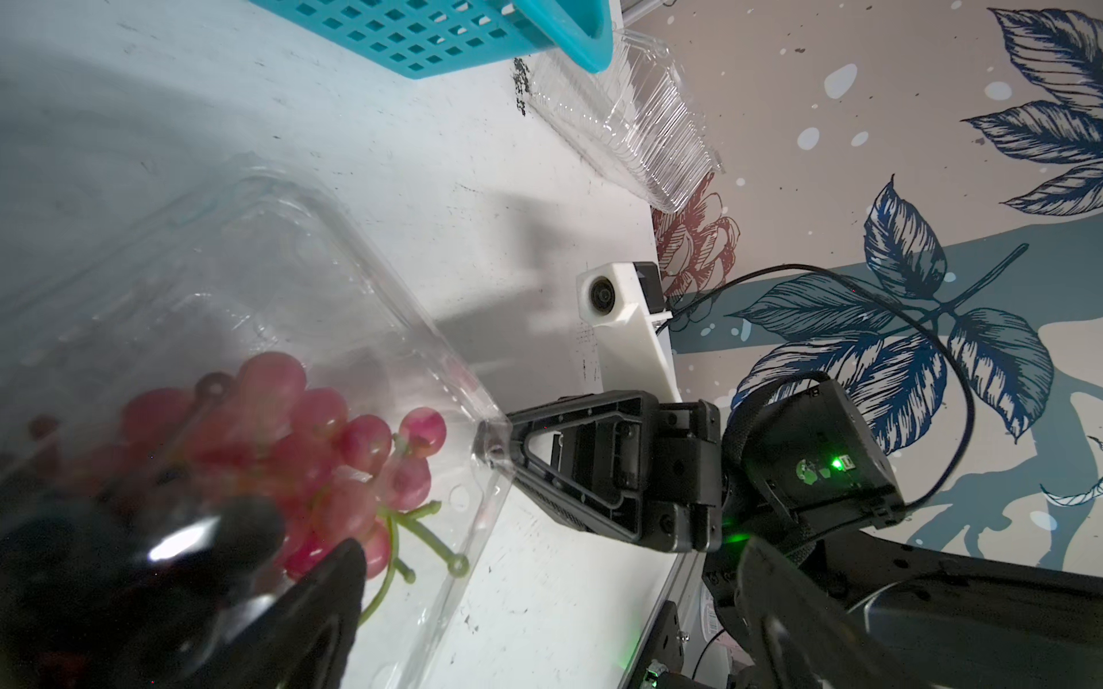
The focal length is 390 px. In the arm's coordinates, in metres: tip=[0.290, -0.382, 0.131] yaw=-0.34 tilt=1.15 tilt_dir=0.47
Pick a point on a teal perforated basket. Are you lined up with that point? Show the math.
Teal perforated basket: pixel (423, 37)
Going straight down, the gripper lands at: (314, 514)
Offset right in the picture ≈ -0.007 m, after correcting for the viewing angle (in raw pixels, the point is right of the landing spot)
Offset up in the picture ≈ 0.187 m
Picture right, in the arm's axes = (cos(yaw), sin(yaw)) = (cos(-0.34), sin(-0.34)) = (0.943, -0.333)
Picture up, in the arm's axes = (-sin(yaw), cos(yaw)) = (0.333, 0.943)
Move = offset right · picture right + offset up · picture up = -0.007 · (0.943, -0.333) + 0.187 · (0.333, 0.943) = (0.056, 0.179) m
New position = tip + move = (0.290, -0.382) + (0.056, 0.179) = (0.346, -0.203) m
Distance to move = √(0.056² + 0.179²) = 0.188 m
Lined up (within 0.02 m)? 0.188 ≥ 0.02, so no
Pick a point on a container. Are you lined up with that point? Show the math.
Container: pixel (243, 274)
Going straight down, the gripper lands at: (314, 514)
Offset right in the picture ≈ -0.038 m
Offset up in the picture ≈ 0.082 m
Picture right, in the arm's axes = (cos(yaw), sin(yaw)) = (cos(-0.34), sin(-0.34)) = (0.943, -0.333)
Picture up, in the arm's axes = (-sin(yaw), cos(yaw)) = (0.333, 0.943)
Move = offset right · picture right + offset up · picture up = -0.038 · (0.943, -0.333) + 0.082 · (0.333, 0.943) = (-0.009, 0.090) m
New position = tip + move = (0.290, -0.382) + (-0.009, 0.090) = (0.281, -0.292) m
Distance to move = √((-0.009)² + 0.090²) = 0.090 m
Lined up (within 0.02 m)? 0.090 ≥ 0.02, so no
